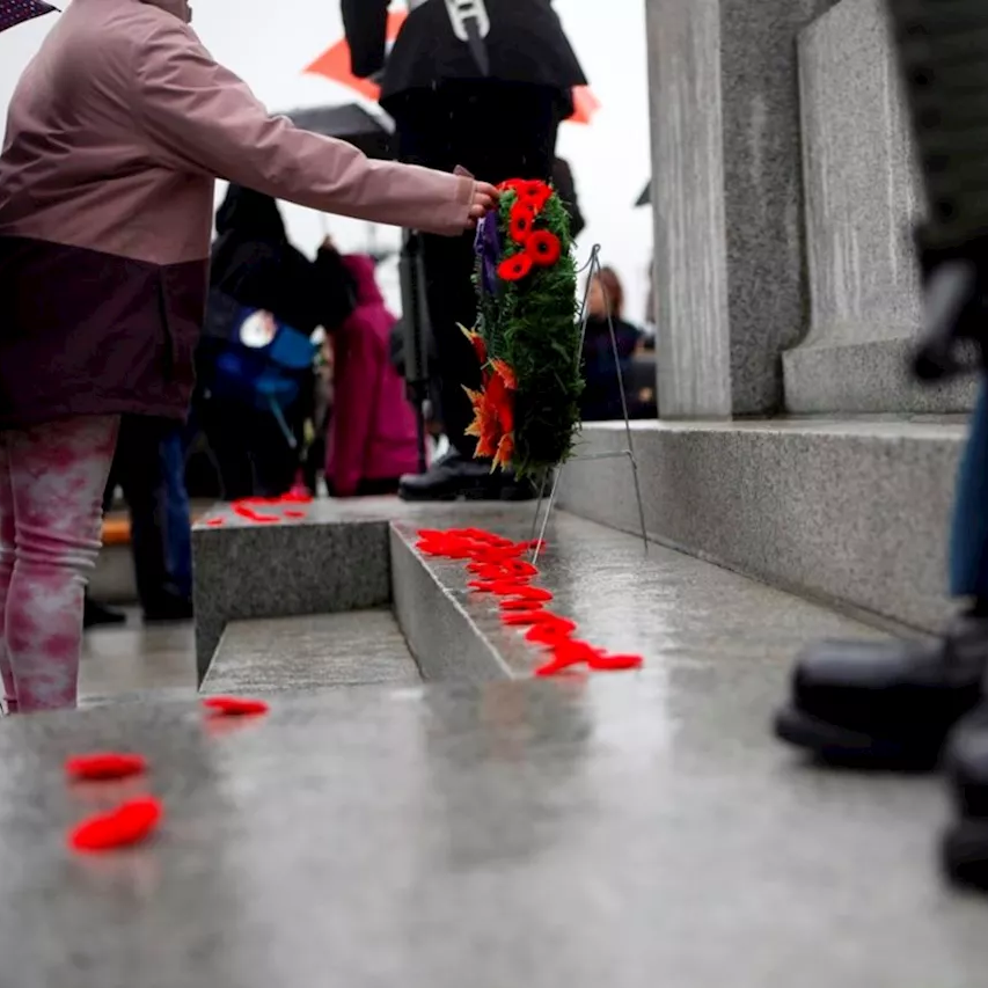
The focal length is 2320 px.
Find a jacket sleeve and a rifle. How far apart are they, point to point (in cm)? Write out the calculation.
Jacket sleeve: at (275, 147), depth ~ 298.2 cm
Rifle: at (415, 333), depth ~ 468.7 cm
Offset across the image ~ 12.4 cm
Depth offset = 468.7 - 298.2 = 170.5 cm
Total distance = sqrt(offset across the image**2 + depth offset**2) = sqrt(12.4**2 + 170.5**2) = 171.0 cm
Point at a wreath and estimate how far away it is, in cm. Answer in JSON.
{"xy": [527, 333], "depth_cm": 307.7}
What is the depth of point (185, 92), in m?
2.934
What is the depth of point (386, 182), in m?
3.046
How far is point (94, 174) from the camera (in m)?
2.932
